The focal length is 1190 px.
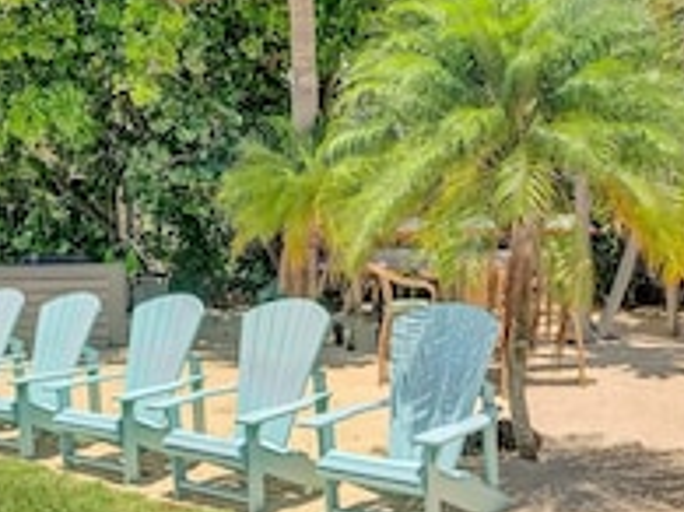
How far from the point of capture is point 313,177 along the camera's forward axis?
12.7 metres

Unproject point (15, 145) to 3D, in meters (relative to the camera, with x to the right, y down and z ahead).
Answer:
(-4.73, -1.60, 16.93)

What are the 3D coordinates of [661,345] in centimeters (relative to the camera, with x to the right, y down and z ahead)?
(383, 107, 1457)

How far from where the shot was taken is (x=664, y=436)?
901 centimetres

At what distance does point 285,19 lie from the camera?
16.2 metres

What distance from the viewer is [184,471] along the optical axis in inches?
277

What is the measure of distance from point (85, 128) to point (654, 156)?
9.86 meters

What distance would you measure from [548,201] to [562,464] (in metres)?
2.00

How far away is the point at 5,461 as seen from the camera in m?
7.97

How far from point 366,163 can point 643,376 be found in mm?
5580

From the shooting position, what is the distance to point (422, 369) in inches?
272

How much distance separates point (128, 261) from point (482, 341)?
11323 millimetres

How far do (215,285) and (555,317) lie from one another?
628cm

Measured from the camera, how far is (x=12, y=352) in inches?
373

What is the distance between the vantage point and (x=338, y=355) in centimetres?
1407

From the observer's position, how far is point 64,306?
8.71 m

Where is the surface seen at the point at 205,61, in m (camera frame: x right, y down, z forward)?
(-1.93, -2.72, 16.48)
